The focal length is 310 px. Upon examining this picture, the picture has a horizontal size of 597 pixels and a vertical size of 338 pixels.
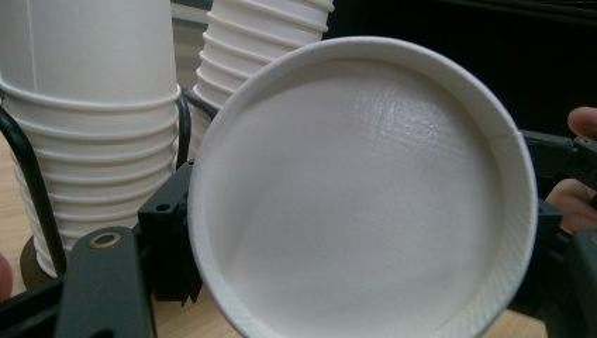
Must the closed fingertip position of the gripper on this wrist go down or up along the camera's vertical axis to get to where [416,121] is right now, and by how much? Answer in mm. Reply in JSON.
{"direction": "up", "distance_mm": 19}

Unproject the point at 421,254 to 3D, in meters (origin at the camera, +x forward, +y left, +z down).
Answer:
(0.080, -0.033, 0.023)

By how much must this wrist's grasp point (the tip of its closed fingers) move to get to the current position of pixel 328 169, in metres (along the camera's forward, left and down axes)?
(-0.031, 0.002, -0.006)

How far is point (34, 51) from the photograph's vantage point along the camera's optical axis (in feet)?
0.43

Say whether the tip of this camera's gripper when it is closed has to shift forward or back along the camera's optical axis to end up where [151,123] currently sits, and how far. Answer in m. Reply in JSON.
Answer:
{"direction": "forward", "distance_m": 0.055}

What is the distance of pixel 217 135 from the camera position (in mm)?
75

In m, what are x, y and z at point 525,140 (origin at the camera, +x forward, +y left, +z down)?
(0.182, -0.138, -0.017)

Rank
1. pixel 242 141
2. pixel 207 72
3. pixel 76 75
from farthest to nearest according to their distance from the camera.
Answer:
pixel 207 72 > pixel 76 75 > pixel 242 141

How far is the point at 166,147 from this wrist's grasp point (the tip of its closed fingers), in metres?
0.12

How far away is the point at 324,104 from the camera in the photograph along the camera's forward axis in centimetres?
8.1

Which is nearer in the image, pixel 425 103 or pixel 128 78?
pixel 425 103

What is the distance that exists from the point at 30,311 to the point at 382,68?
0.316 feet

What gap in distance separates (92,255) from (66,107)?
0.11 metres

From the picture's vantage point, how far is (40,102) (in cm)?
13.7

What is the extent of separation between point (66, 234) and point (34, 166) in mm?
49

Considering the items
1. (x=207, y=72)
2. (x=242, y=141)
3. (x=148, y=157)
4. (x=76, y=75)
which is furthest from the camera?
(x=207, y=72)

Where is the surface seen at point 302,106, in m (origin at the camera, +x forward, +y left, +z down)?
(0.081, -0.001, -0.016)

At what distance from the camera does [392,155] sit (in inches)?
3.21

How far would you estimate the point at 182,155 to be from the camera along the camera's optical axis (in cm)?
19.7

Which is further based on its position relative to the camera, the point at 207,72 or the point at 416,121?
the point at 207,72

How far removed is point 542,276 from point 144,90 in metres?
0.17

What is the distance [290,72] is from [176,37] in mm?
1647

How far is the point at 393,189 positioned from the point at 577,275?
4.0cm

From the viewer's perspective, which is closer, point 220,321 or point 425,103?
point 425,103

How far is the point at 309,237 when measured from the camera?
8.1cm

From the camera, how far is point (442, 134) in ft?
0.26

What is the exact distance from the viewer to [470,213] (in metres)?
0.08
